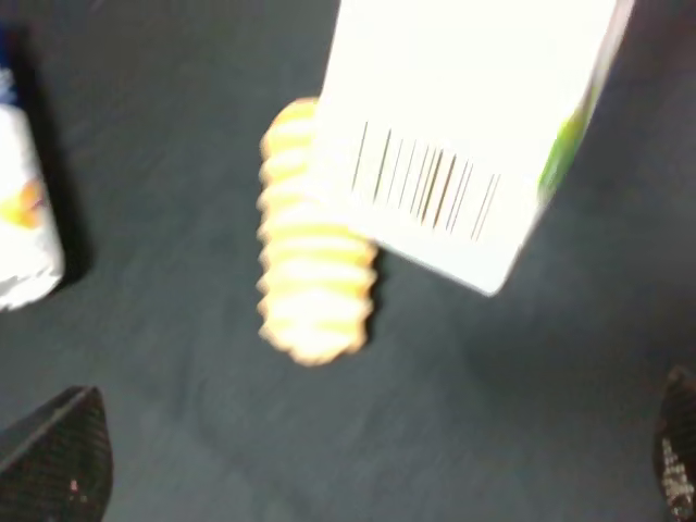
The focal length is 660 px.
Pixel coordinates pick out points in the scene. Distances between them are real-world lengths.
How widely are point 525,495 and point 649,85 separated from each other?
0.868 ft

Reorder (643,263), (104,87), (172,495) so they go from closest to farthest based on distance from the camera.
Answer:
(172,495) → (643,263) → (104,87)

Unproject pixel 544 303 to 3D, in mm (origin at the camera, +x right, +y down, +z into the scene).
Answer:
(113, 27, 381)

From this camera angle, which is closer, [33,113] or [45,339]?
[45,339]

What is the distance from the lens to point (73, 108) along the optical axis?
421mm

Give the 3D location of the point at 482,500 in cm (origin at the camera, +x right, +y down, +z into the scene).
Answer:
(7.0, 12.7, 34.8)

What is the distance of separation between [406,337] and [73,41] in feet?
0.952

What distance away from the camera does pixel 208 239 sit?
39.5cm

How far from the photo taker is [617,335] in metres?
0.375

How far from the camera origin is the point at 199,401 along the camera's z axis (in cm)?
36.5

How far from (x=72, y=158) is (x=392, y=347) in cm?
22.7

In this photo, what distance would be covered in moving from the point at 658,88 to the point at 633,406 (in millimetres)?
202

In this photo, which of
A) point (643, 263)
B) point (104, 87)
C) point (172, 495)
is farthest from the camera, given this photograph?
point (104, 87)

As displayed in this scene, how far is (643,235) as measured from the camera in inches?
15.50

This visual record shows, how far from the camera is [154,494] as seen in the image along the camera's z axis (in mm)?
349

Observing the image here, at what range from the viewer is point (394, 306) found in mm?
382

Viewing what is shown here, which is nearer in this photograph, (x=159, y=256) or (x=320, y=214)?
(x=320, y=214)

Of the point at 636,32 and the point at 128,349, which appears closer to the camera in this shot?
the point at 128,349

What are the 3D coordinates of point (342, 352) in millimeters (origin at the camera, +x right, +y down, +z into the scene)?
(-3, 54, 374)

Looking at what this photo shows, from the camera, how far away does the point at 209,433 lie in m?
0.359

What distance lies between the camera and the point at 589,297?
0.382 m

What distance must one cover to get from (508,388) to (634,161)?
0.535 ft

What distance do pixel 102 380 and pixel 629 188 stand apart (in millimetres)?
326
